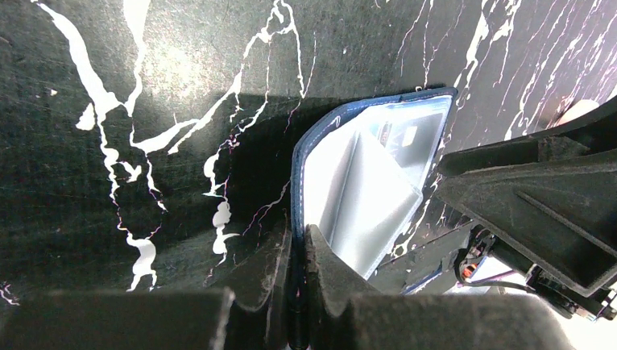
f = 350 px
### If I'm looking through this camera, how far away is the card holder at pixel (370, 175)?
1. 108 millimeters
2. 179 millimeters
2. 179 millimeters

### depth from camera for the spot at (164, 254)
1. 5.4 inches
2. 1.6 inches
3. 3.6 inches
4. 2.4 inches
1. 5.4 inches

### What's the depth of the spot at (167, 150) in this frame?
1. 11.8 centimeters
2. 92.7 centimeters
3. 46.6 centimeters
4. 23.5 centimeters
1. 11.8 centimeters

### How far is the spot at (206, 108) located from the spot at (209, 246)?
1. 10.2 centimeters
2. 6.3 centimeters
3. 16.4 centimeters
2. 6.3 centimeters

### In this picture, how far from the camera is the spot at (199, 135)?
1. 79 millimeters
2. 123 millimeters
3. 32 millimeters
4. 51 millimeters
2. 123 millimeters

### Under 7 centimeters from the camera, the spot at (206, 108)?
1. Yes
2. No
2. No

